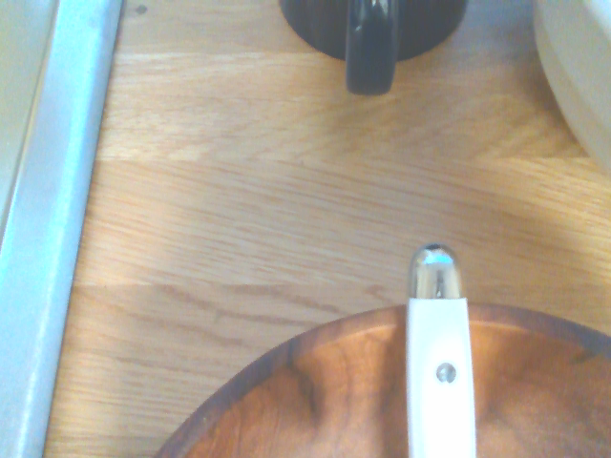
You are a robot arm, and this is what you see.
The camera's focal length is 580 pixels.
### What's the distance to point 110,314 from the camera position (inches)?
That's 8.5 inches.

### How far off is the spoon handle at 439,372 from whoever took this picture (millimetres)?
About 146 millimetres.

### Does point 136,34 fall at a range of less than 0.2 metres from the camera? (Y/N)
N

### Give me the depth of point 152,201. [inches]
That's 9.1 inches.

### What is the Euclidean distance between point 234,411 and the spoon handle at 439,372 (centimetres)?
About 5.4 centimetres.

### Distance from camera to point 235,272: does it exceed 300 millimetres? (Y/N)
N

